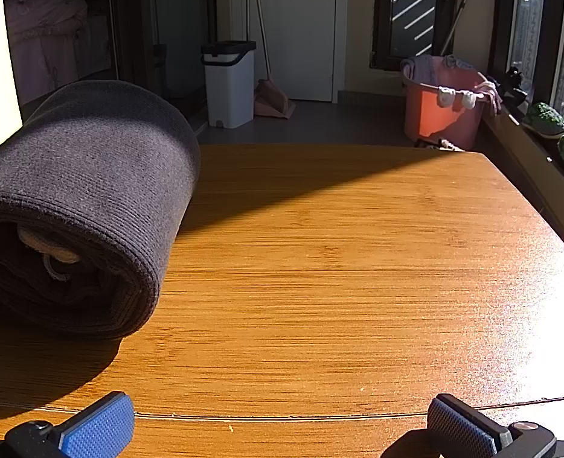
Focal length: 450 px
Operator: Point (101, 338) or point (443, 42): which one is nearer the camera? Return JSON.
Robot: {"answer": "point (101, 338)"}
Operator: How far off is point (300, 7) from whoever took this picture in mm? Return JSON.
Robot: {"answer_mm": 2204}
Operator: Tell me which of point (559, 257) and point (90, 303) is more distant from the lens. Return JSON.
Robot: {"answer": "point (559, 257)"}
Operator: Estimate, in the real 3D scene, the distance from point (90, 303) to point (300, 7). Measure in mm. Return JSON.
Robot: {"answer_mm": 2378}
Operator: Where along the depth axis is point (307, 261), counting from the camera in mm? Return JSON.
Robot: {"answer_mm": 234}
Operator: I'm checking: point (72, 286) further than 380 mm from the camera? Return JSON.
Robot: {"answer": false}
